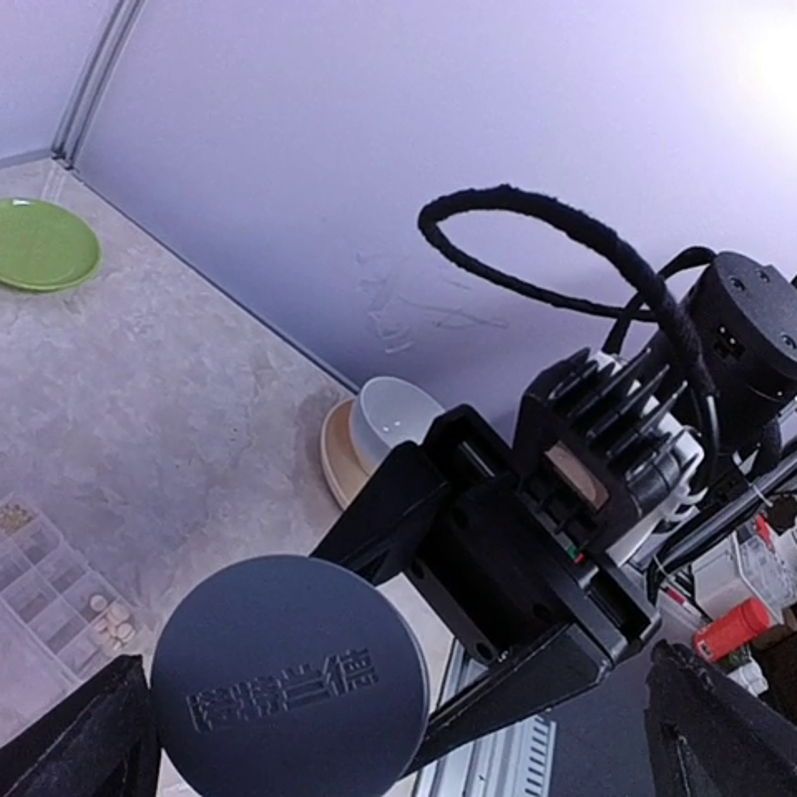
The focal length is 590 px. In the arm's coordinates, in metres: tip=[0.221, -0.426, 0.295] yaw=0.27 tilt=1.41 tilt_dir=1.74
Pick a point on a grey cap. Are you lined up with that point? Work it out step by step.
Grey cap: at (289, 678)
Going straight down, the gripper lands at: (400, 689)
Gap right in the picture ~ -0.019 m
Gap up in the picture ~ 0.000 m
Picture right, in the arm's axes = (cos(yaw), sin(yaw)) = (cos(0.27), sin(0.27)) = (0.964, 0.267)
Picture up, in the arm's axes = (-sin(yaw), cos(yaw)) = (-0.267, 0.964)
Move = gap right * picture right + gap up * picture up = -0.019 * (0.964, 0.267) + 0.000 * (-0.267, 0.964) = (-0.018, -0.005) m
New position = tip + move = (0.221, -0.426) + (-0.018, -0.005) = (0.203, -0.431) m
Distance to move = sqrt((-0.018)**2 + (-0.005)**2) = 0.019 m
Lined up (within 0.02 m)? 0.019 < 0.02, so yes
